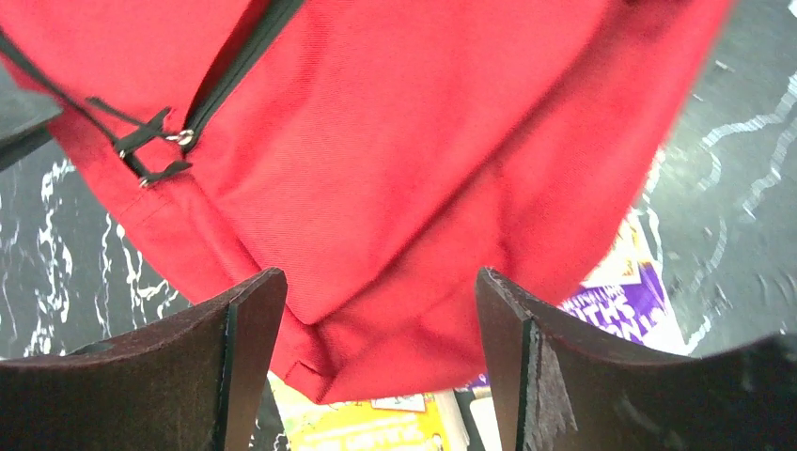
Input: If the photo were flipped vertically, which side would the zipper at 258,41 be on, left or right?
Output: Left
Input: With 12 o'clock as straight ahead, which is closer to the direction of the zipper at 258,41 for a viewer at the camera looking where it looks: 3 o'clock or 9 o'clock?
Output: 9 o'clock
